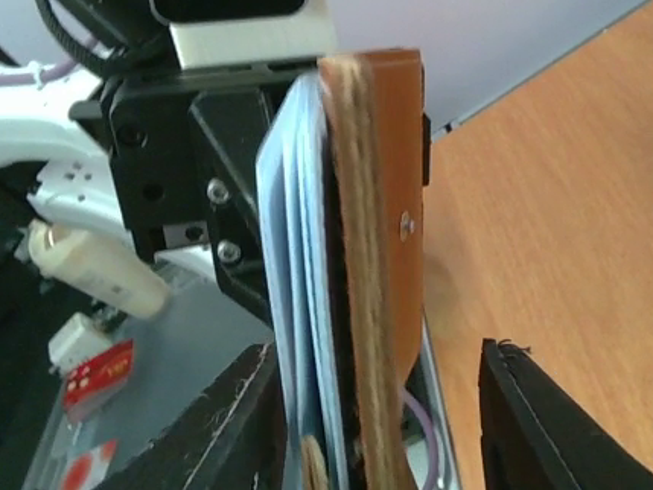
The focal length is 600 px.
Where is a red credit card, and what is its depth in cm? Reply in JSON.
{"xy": [101, 376], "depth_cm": 73.3}
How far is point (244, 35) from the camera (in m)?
0.179
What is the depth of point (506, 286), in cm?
49.1
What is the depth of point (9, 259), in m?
4.294
